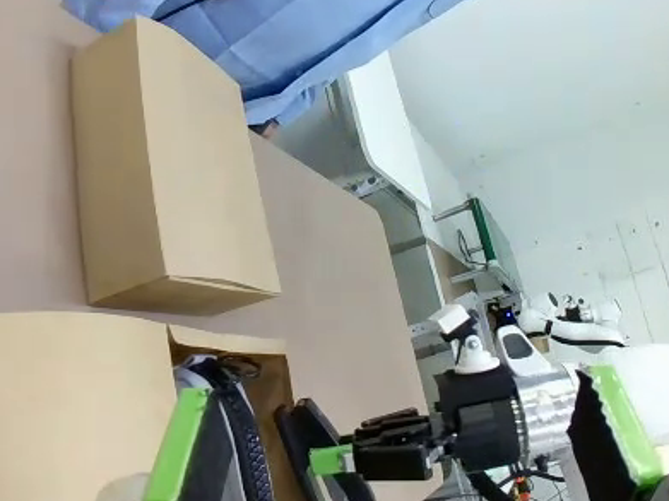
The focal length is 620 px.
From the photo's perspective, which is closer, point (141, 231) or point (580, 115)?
point (141, 231)

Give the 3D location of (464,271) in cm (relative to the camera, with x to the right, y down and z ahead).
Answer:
(48.3, 7.8, 227.6)

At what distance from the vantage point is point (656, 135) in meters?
3.25

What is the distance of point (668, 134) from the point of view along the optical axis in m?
3.22

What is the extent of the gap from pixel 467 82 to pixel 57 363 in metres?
2.92

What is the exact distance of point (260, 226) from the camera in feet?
2.00

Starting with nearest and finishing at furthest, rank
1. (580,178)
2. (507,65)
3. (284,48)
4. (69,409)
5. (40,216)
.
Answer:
(69,409) → (40,216) → (284,48) → (507,65) → (580,178)

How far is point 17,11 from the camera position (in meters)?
0.48

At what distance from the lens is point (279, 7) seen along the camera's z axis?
685 millimetres

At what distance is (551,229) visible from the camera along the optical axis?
3.39 m

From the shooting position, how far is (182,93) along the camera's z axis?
1.755 feet

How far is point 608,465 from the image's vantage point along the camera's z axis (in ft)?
0.35

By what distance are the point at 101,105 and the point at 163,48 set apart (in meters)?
0.08

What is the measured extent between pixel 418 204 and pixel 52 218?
159.0 centimetres

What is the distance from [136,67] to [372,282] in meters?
0.74

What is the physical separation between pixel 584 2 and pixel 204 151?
8.331 ft

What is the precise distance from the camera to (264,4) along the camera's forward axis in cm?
68.4

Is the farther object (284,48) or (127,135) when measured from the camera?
(284,48)

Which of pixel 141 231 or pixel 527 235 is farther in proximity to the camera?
pixel 527 235

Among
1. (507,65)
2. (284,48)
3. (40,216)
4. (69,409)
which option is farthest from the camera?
(507,65)

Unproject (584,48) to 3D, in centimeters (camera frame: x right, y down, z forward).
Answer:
(123.2, -100.0, 279.4)

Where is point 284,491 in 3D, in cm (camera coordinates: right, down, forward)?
(-4.9, 23.1, 56.4)

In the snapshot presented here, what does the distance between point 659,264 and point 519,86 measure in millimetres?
1249
